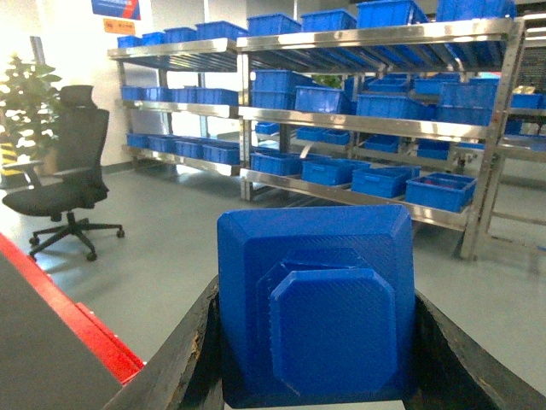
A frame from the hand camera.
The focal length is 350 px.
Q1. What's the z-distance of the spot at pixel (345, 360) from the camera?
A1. 7.3 centimeters

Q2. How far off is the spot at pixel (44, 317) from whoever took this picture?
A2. 56.6 centimeters

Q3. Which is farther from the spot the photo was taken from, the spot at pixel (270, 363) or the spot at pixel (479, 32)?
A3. the spot at pixel (479, 32)

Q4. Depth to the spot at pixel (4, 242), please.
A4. 81.5 centimeters

